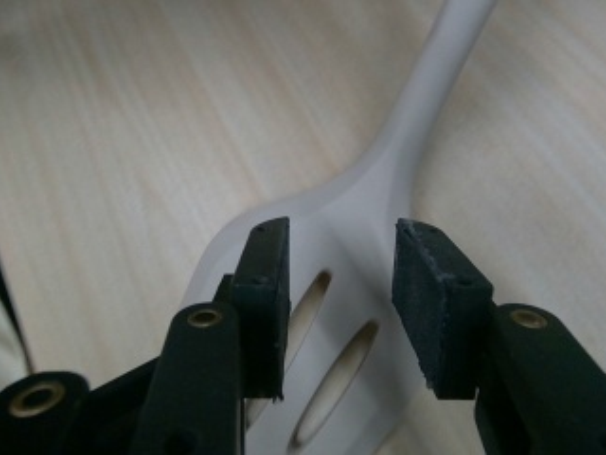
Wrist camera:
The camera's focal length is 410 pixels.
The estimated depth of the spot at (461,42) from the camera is 0.138 m.
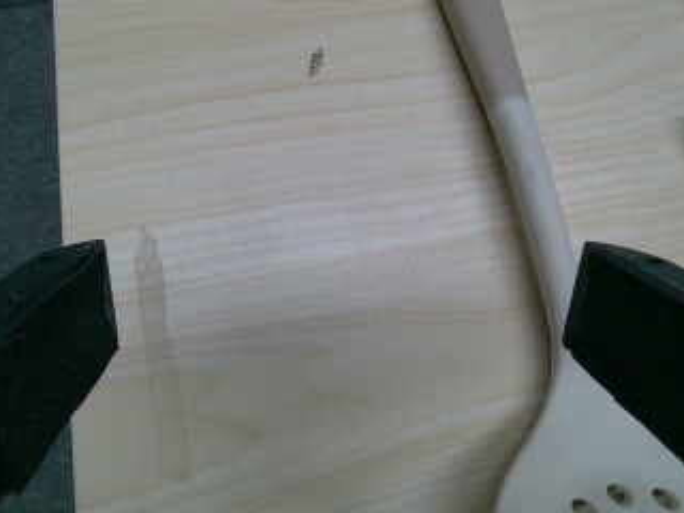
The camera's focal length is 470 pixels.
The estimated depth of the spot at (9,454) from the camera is 0.058 m.
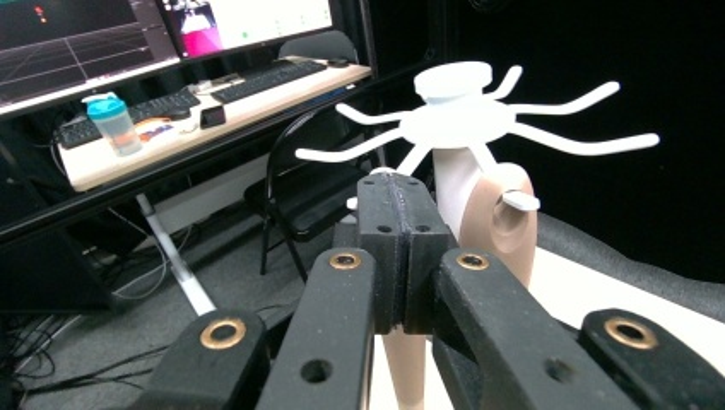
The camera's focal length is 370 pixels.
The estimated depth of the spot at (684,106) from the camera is 0.960 m.
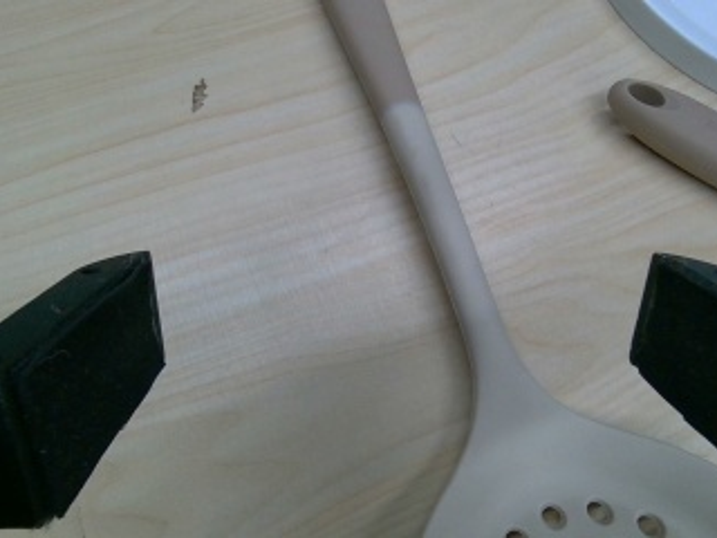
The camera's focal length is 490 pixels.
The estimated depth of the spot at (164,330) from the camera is 0.163 m.
